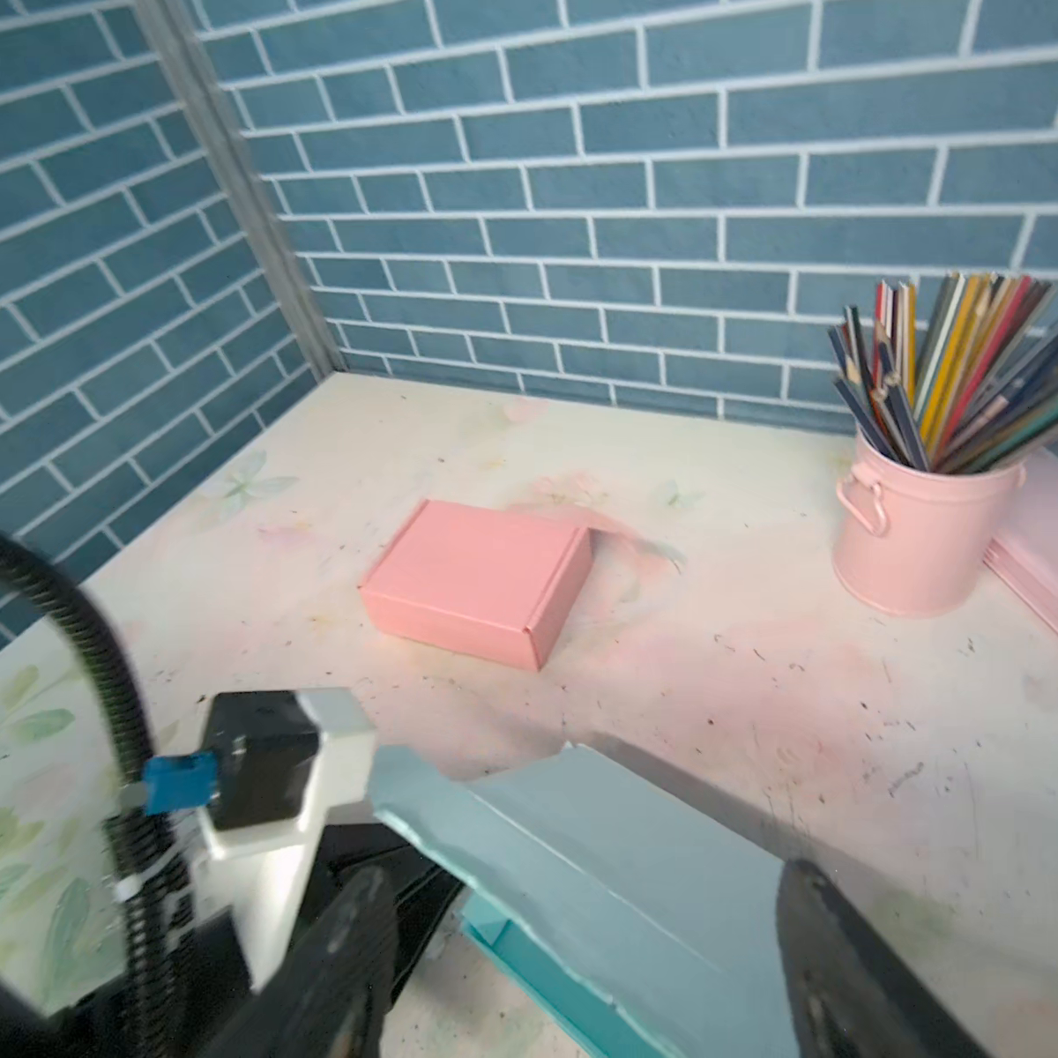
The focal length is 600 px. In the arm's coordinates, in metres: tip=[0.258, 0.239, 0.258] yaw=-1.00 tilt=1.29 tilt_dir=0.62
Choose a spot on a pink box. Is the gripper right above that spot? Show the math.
Pink box: at (471, 585)
Where the gripper would land: (640, 1033)
Offset right in the picture ~ -0.112 m
Offset up in the picture ~ 0.272 m
Picture right, in the arm's axes = (cos(yaw), sin(yaw)) = (cos(-1.00), sin(-1.00)) = (0.540, -0.841)
Picture up, in the arm's axes = (-sin(yaw), cos(yaw)) = (0.841, 0.540)
Move = offset right * picture right + offset up * picture up = -0.112 * (0.540, -0.841) + 0.272 * (0.841, 0.540) = (0.168, 0.241) m
Target = tip + move = (0.258, 0.239) + (0.168, 0.241) = (0.426, 0.480) m
Distance to move = sqrt(0.168**2 + 0.241**2) = 0.294 m
Lined up (within 0.02 m)? 0.294 >= 0.02, so no
